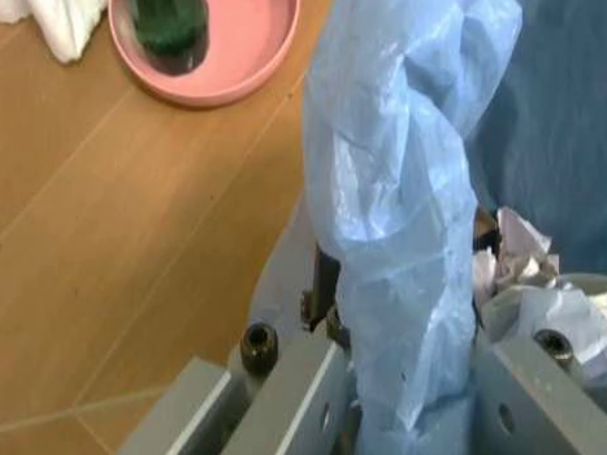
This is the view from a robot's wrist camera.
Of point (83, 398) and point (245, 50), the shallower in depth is point (83, 398).
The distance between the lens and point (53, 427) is 37 cm.
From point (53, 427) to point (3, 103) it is 26 cm.
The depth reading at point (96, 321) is 40 cm.
